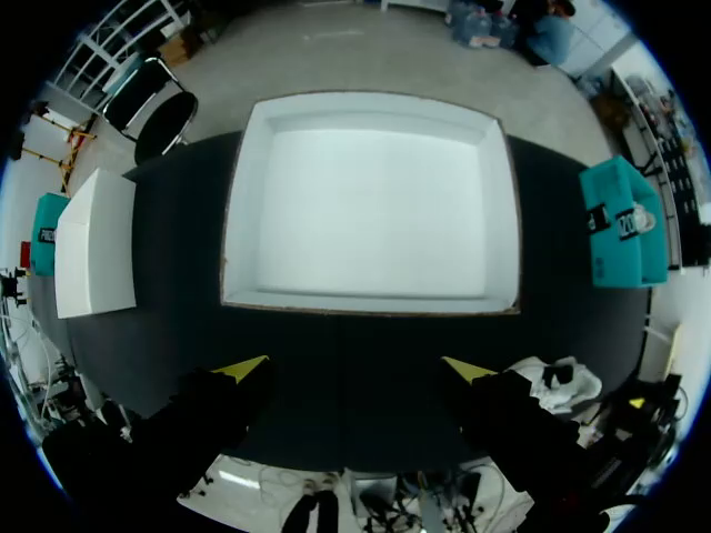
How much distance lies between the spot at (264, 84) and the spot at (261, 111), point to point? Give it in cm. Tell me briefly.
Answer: Approximately 56.0 cm.
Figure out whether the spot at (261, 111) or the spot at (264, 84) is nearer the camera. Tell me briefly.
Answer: Should be the spot at (261, 111).
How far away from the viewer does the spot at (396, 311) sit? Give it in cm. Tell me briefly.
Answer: Looks like 24.9 cm.
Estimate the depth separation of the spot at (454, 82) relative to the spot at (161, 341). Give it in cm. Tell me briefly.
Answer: Roughly 22.7 cm.
